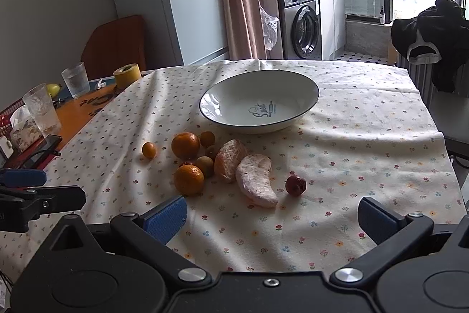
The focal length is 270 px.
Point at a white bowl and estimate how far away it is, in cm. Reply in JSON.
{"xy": [258, 102], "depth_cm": 49.8}
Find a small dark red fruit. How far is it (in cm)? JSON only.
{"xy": [296, 186], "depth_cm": 30.3}
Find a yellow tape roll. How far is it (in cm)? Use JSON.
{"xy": [127, 74], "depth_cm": 66.0}
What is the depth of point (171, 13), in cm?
105.4
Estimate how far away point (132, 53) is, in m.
1.136
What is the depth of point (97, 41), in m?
1.173
